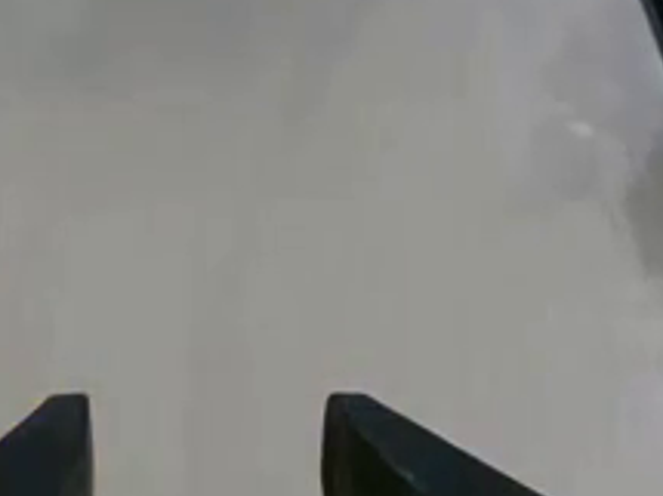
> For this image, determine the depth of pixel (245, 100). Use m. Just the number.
0.405
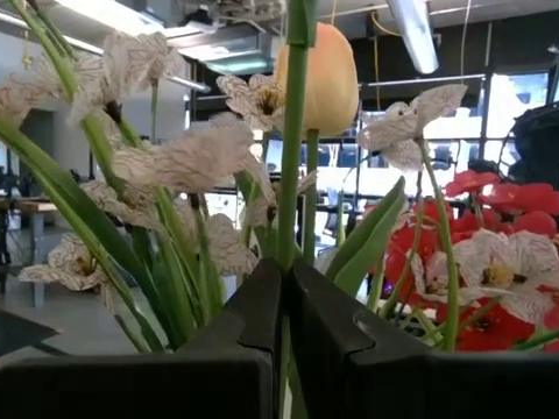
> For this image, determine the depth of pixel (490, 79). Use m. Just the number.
3.710
